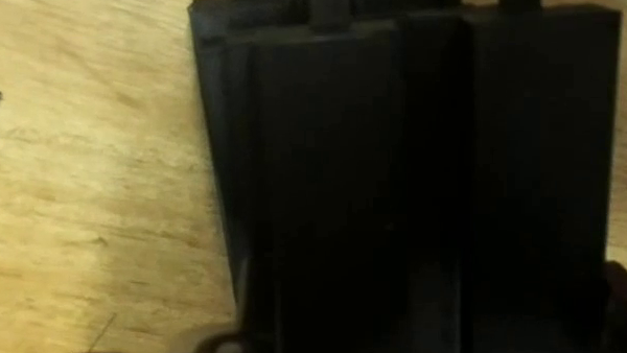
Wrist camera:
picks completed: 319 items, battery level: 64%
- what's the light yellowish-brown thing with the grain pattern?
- it's a wooden surface, probably a tabletop.
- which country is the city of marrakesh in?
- marrakesh is in morocco.
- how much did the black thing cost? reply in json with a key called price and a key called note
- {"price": null, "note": "can't tell the price from a photo"}
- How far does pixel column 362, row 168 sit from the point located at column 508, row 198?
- 2.9 cm
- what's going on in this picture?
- a dark, boxy black object takes up much of the view, over a light wooden surface.
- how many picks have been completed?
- 319 items have been picked so far.
